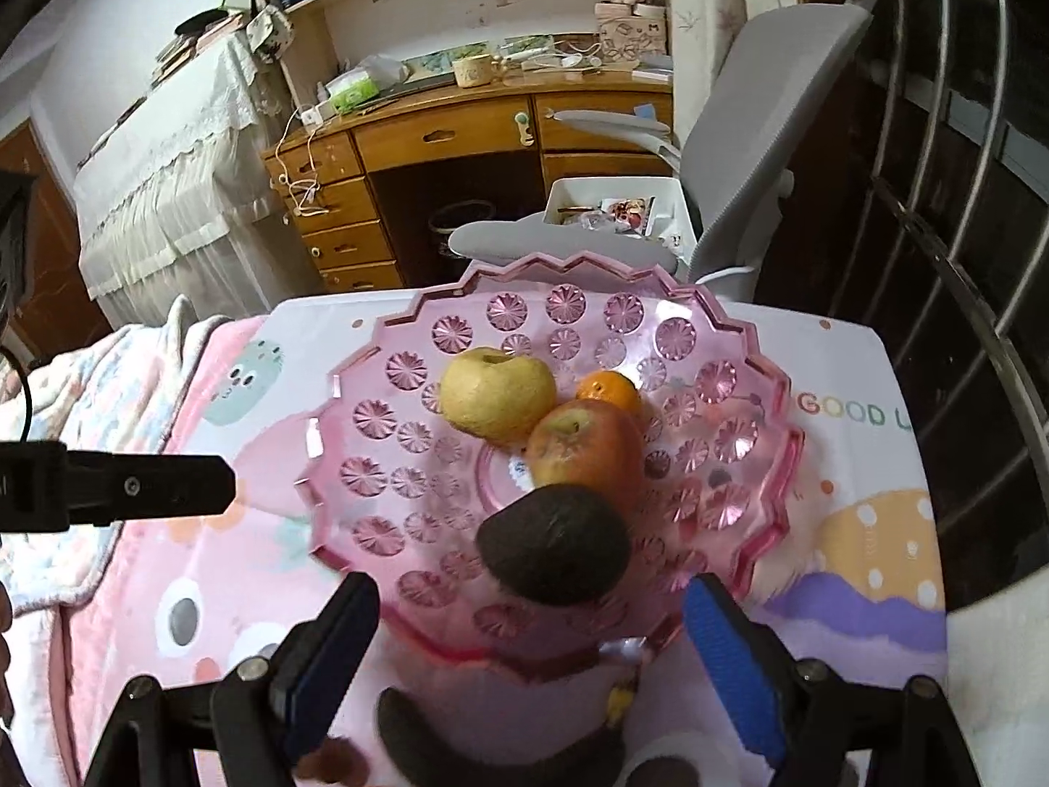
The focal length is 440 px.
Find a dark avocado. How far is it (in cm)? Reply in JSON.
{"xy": [559, 544], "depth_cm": 17.8}
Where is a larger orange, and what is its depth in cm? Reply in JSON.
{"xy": [611, 387], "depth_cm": 26.4}
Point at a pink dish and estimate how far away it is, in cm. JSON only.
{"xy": [398, 488], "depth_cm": 26.0}
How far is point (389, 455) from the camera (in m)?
0.270
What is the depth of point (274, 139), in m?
0.985
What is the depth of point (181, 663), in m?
0.237
